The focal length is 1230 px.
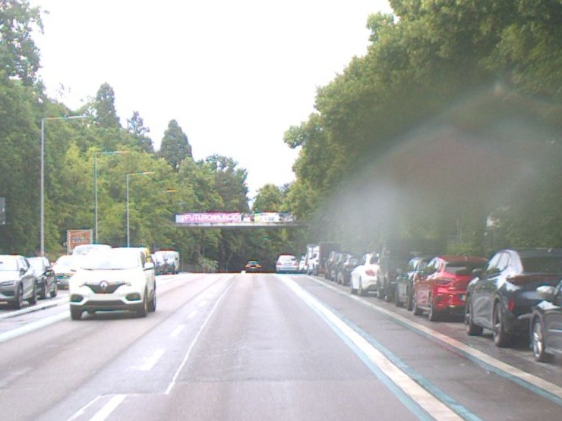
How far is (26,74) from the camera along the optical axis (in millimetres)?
80177

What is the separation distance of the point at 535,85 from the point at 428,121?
15.3 m

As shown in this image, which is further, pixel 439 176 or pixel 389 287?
pixel 439 176

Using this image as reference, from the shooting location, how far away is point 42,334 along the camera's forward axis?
23.9 m

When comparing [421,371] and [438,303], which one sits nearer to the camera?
[421,371]

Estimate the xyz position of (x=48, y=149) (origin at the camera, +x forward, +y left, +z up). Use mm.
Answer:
(77662, 14578, 3660)

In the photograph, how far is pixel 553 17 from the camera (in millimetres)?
26263

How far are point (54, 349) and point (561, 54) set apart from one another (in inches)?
491

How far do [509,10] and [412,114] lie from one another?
1347 cm

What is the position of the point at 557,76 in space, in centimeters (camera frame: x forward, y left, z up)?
(2713, -615, 282)

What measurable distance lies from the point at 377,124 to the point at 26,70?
37.8 m

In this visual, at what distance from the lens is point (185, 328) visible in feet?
79.7

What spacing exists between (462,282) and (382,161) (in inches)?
1179

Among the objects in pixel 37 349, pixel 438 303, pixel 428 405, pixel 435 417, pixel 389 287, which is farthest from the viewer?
pixel 389 287

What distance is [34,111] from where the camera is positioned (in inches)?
3102

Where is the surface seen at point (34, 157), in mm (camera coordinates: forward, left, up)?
(77124, 15331, 3138)

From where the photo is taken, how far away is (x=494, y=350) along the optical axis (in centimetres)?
1866

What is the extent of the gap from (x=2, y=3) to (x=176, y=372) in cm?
6633

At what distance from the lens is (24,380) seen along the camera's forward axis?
15340 millimetres

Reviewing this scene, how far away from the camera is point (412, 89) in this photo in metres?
39.5

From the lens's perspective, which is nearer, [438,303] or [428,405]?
[428,405]

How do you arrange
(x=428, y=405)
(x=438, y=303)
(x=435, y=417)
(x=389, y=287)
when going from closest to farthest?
(x=435, y=417), (x=428, y=405), (x=438, y=303), (x=389, y=287)

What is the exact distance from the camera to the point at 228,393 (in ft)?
44.7
